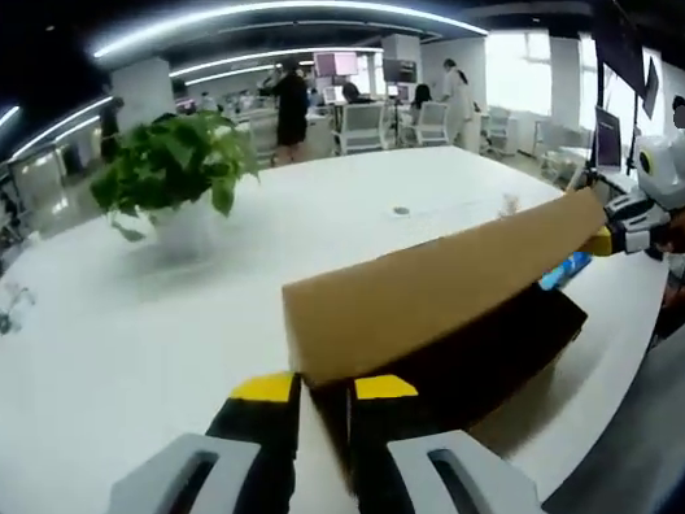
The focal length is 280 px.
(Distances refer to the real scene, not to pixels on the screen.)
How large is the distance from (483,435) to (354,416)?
0.772ft

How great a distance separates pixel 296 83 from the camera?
2.327 m

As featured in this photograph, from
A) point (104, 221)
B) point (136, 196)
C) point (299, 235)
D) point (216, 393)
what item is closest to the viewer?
point (216, 393)

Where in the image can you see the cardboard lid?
(444,284)

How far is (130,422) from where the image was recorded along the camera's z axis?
0.692 ft

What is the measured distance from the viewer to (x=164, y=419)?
22.6cm

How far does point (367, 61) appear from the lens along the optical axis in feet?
16.077

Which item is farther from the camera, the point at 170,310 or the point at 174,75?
the point at 174,75

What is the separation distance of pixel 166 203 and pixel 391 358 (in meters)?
0.462

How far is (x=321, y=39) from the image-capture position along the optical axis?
185.09 inches

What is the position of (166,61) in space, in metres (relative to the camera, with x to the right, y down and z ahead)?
(-3.493, -3.967, 3.627)

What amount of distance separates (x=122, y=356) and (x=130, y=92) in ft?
18.668

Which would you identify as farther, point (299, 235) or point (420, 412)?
point (299, 235)

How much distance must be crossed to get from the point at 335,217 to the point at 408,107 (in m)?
3.639

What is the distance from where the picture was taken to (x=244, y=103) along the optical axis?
472.4 cm

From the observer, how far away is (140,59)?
3064 mm

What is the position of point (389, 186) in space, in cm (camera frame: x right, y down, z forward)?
(14.1, -20.6, 78.0)

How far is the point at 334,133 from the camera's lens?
9.389 feet

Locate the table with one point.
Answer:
[94,369]
